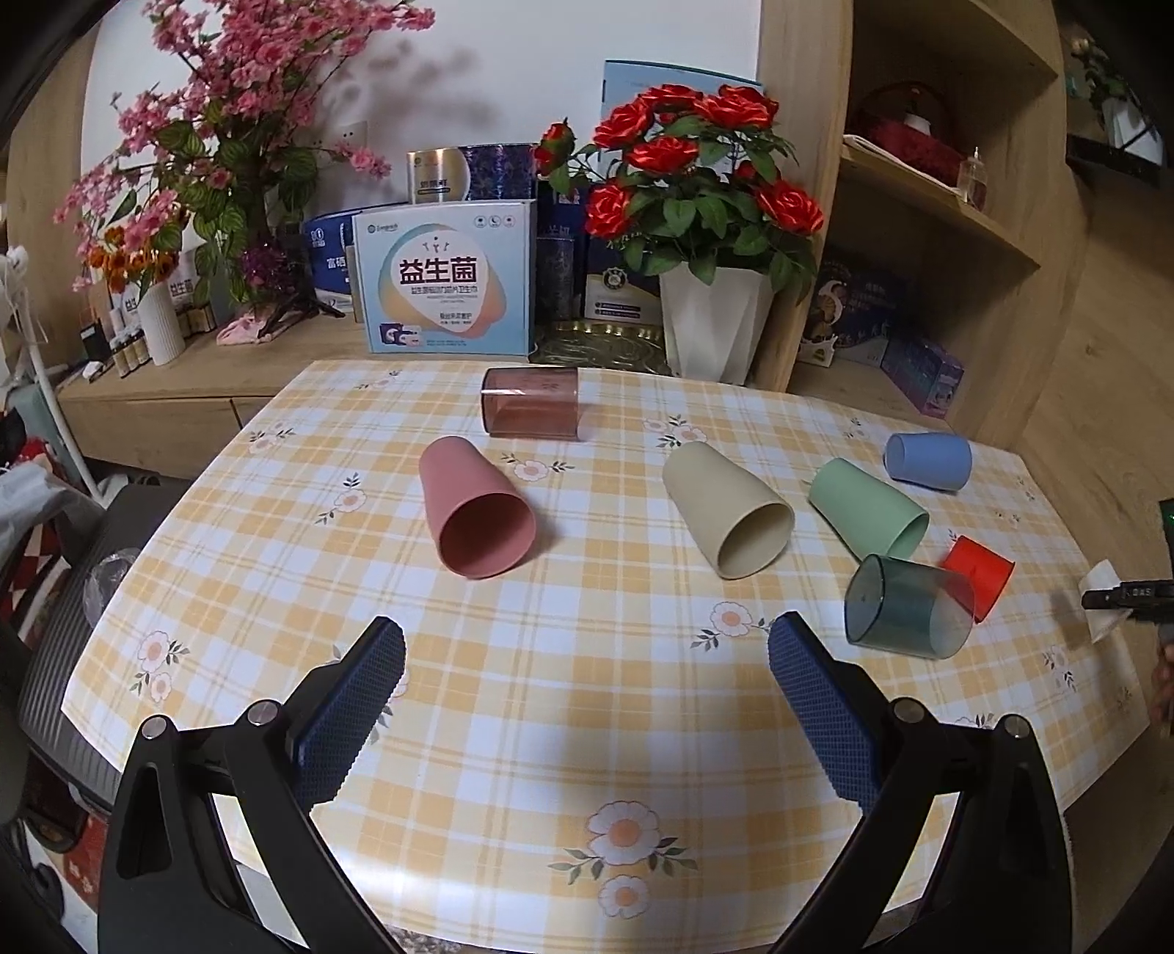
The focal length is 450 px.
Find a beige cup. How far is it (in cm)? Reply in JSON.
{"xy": [727, 511], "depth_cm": 29.8}
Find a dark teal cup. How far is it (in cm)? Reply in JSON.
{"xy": [907, 606], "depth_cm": 24.2}
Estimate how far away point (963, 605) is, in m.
0.235
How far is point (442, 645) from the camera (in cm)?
27.1
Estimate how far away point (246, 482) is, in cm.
37.0
